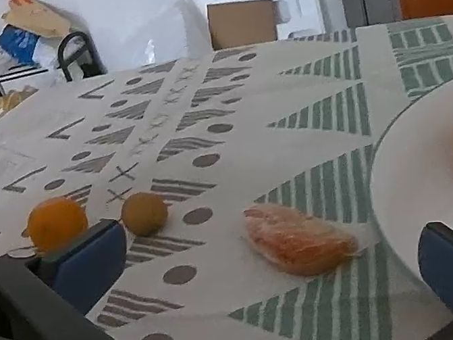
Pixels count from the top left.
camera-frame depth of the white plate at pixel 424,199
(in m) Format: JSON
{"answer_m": 0.229}
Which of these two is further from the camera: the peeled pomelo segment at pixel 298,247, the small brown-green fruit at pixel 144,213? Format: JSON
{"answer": "small brown-green fruit"}
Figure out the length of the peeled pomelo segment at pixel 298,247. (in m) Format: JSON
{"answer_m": 0.055}
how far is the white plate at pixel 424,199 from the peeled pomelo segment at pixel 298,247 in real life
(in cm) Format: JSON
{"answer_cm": 6.4}
